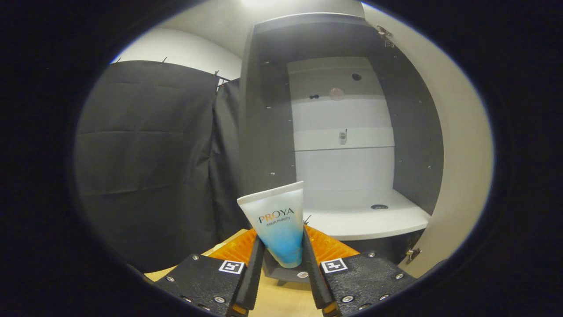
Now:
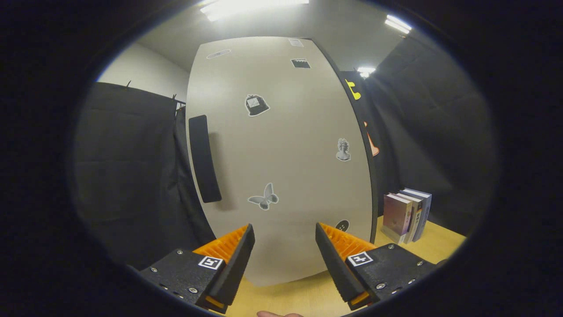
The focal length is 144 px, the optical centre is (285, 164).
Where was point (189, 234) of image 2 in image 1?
[210, 214]
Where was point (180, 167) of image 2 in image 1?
[216, 143]
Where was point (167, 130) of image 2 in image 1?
[206, 105]
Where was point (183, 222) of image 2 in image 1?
[206, 200]
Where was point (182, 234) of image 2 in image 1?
[202, 212]
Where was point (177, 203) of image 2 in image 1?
[205, 180]
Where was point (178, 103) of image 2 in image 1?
[221, 79]
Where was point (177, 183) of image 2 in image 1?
[208, 159]
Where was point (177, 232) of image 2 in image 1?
[197, 210]
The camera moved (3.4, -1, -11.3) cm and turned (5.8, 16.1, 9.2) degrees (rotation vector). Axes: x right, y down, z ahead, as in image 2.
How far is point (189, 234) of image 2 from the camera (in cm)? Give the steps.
Same point in image 1: (210, 214)
Lens distortion: too large to triangulate
Depth by eye ~ 73.3 cm
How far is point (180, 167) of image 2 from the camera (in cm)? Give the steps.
Same point in image 1: (216, 143)
Lens distortion: too large to triangulate
Depth by eye ~ 89.9 cm
